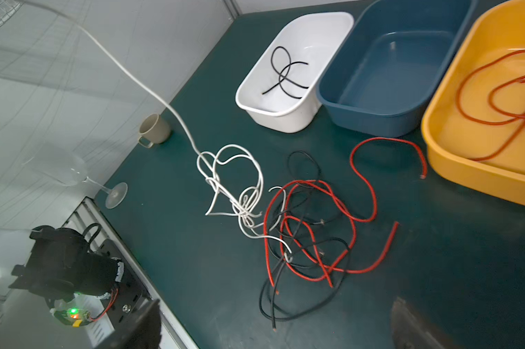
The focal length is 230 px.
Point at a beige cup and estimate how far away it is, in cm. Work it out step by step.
Pixel: (153, 129)
Edge pixels: (140, 145), (165, 120)
Apparent size = sqrt((165 - 140)**2 + (145 - 120)**2) = 35 px
True size ~ 9.4 cm
Distance = focal length * true size / apparent size = 230 * 9.4 / 35 = 61.8 cm
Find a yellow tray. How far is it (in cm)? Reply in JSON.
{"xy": [508, 185], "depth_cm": 22.2}
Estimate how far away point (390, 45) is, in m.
0.44
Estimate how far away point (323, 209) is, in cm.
34.3
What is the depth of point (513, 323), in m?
0.21
